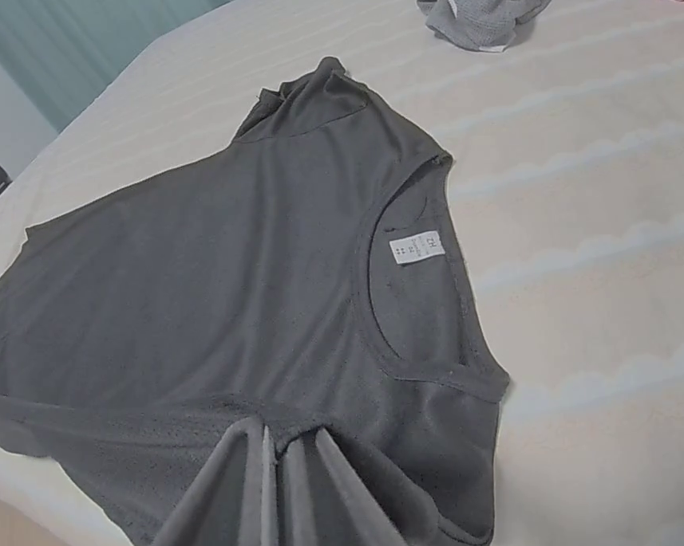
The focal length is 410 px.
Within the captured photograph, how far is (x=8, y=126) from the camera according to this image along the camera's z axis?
186.0cm

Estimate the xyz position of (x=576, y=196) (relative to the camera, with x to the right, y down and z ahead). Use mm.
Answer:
(153, -45, 251)

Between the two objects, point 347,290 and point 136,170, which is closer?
point 347,290

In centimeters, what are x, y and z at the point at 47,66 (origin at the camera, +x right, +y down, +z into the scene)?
(-166.9, -116.0, 179.1)

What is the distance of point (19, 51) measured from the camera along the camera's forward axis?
170.3 cm

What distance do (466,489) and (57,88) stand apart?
2719mm

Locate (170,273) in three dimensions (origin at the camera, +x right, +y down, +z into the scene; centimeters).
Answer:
(-15.2, 0.3, 34.9)

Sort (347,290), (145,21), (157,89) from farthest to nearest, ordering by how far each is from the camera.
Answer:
(145,21) → (157,89) → (347,290)

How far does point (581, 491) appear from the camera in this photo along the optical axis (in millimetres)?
162

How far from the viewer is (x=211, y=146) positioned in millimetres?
482

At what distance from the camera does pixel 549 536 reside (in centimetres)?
15.7

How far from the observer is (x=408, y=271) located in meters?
0.26

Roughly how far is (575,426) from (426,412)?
0.07m

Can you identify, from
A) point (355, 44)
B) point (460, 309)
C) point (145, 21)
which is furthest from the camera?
point (145, 21)

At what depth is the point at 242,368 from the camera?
10.24 inches

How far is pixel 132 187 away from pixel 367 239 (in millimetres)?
363

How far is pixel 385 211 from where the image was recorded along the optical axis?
0.30 m

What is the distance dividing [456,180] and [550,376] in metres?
0.16

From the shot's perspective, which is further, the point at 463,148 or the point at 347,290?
the point at 463,148

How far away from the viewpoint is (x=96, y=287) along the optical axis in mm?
379

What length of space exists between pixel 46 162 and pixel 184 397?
90.3 centimetres

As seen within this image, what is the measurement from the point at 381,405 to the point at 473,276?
9.3 cm

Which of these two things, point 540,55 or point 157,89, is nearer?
point 540,55
